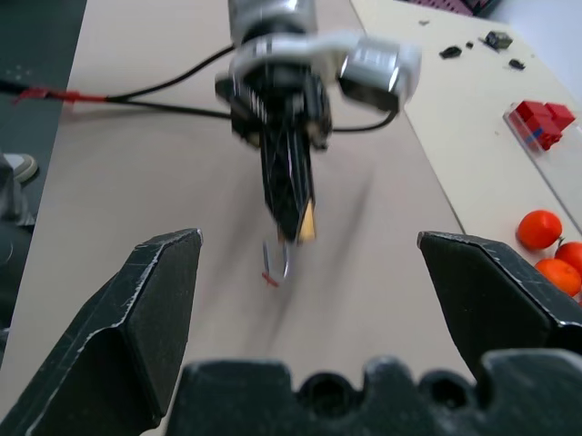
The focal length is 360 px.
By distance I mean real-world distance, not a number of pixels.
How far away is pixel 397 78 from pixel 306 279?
162 mm

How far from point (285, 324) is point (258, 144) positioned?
0.429 ft

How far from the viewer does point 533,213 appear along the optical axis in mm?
357

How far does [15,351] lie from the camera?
8.36 inches

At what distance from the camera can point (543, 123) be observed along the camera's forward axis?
46.3 cm

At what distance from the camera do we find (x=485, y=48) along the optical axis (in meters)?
0.621

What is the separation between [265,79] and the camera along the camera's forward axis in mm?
203

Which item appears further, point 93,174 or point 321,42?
point 93,174

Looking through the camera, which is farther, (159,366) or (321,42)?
(321,42)

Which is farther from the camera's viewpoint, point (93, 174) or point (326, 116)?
point (93, 174)

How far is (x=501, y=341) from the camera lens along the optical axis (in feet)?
0.224

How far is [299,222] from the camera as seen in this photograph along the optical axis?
197 millimetres

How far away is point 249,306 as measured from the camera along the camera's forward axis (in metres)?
0.263

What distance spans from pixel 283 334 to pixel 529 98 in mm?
550

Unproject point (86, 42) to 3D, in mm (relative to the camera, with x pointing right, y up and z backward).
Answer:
(-208, 181, -368)

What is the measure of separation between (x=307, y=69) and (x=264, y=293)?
0.160 m

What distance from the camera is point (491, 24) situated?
69.0cm

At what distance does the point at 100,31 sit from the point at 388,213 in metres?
0.359

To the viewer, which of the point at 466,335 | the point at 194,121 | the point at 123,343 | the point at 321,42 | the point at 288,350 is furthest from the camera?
the point at 194,121

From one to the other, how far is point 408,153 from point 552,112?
25.6 centimetres

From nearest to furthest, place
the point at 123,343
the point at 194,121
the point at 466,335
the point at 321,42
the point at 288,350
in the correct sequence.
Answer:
the point at 123,343 < the point at 466,335 < the point at 321,42 < the point at 288,350 < the point at 194,121

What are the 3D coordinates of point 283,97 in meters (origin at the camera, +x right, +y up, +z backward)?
(-0.002, 0.068, -0.206)

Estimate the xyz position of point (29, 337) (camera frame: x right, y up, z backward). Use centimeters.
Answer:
(-15.9, -7.5, -21.8)
